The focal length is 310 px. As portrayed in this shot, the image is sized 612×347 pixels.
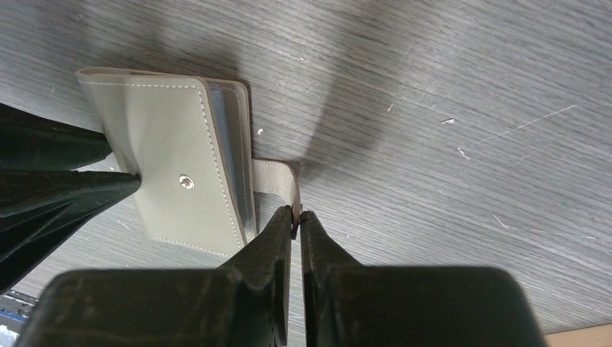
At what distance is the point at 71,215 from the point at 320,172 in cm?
12.0

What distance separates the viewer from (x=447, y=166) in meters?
0.147

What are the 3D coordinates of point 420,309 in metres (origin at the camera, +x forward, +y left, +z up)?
(0.031, -0.012, -0.013)

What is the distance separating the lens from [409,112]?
0.135 meters

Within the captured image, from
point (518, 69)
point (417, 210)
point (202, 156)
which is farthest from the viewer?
point (417, 210)

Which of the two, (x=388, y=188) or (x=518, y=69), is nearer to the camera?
(x=518, y=69)

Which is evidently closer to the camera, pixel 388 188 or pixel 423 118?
pixel 423 118

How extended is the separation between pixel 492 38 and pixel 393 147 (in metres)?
0.056

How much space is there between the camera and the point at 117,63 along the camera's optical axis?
0.480 feet

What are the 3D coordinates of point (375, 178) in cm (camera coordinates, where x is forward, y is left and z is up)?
(15.8, -3.7, -0.1)

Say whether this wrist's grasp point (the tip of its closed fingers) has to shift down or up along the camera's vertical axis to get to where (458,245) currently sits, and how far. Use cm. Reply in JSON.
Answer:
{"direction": "down", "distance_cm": 2.0}

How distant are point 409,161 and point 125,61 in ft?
0.467

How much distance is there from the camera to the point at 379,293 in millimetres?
33

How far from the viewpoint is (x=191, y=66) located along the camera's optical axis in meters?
0.141

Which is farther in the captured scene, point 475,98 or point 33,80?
point 33,80

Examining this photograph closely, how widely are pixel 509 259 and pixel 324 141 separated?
0.124 metres

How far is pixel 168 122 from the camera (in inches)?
5.33

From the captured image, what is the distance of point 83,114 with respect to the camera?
0.169 metres

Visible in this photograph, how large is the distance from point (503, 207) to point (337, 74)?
0.105m

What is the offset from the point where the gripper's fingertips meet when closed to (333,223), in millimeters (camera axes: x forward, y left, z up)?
(33, -21, -9)

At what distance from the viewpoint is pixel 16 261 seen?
0.133 m

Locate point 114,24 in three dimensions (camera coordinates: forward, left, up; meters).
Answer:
(0.136, 0.083, 0.067)

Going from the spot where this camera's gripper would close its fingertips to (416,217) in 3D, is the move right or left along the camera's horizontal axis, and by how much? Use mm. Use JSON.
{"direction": "right", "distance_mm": 64}

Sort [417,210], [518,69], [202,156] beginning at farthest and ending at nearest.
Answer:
[417,210] > [202,156] > [518,69]

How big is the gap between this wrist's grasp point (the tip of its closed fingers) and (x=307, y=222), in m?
0.028

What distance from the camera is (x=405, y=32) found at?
0.383ft

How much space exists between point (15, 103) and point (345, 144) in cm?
18.4
